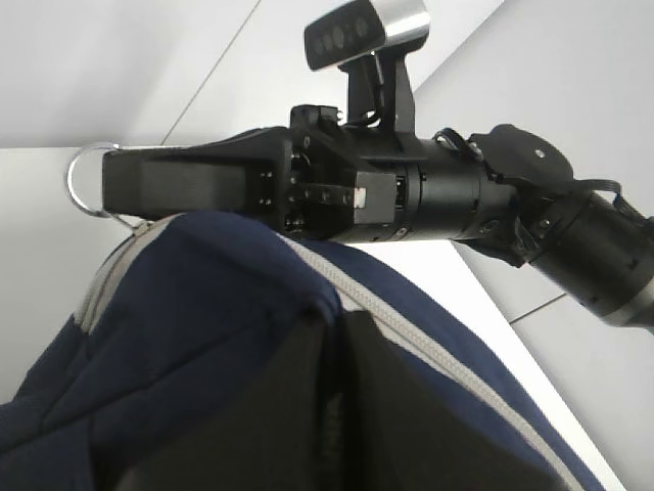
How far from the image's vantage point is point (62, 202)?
1.182 feet

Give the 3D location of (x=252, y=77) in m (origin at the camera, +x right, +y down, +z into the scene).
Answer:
(-0.066, -0.135, 0.448)

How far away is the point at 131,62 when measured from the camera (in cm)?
35.5

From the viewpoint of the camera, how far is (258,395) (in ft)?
0.259

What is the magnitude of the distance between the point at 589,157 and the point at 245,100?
1.392 ft

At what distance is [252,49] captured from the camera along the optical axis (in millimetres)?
416

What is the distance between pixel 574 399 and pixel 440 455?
687 millimetres

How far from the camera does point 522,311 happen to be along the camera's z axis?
0.674m

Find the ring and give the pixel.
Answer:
(82, 179)

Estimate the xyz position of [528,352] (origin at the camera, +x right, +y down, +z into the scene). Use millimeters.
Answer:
(267, 164, 670)

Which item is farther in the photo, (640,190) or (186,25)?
(640,190)

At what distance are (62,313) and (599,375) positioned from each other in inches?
23.81

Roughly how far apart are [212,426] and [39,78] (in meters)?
0.329

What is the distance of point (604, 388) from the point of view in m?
0.626

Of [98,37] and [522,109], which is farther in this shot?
[522,109]

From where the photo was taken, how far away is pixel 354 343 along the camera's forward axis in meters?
0.098

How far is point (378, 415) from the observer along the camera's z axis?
7.4 centimetres

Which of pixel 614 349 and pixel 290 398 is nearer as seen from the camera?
pixel 290 398
